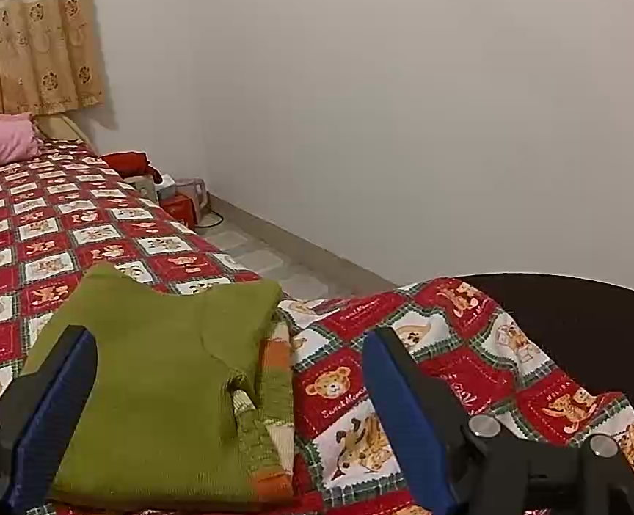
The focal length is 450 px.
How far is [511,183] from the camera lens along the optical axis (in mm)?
1040

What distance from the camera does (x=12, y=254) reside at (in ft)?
1.99

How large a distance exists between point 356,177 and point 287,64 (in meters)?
0.48

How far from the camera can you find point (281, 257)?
76.07 inches

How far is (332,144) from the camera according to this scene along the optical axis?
1.50m

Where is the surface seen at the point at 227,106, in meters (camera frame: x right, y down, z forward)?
(-0.393, -0.678, 1.925)

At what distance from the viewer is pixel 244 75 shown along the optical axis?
173.0cm

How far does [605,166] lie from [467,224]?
438mm

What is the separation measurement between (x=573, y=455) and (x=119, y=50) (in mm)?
2216

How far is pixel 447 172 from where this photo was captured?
3.873 feet

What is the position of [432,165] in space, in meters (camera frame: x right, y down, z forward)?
(0.327, -0.246, 1.213)

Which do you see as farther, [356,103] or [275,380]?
[356,103]

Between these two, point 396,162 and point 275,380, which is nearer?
point 275,380

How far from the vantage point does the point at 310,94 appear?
148.4 cm

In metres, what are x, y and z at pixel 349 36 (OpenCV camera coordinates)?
(0.121, -0.656, 1.245)

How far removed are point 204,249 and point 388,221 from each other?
2.762 feet

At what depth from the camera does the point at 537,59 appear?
0.86 metres

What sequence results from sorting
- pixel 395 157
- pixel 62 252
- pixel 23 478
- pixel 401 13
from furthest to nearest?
1. pixel 395 157
2. pixel 401 13
3. pixel 62 252
4. pixel 23 478

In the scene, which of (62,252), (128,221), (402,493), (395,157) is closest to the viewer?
(402,493)

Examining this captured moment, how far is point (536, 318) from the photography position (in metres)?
0.44

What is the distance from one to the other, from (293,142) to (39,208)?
1.03 m

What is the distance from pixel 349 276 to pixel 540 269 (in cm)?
76.0

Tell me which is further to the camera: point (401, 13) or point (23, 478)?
point (401, 13)
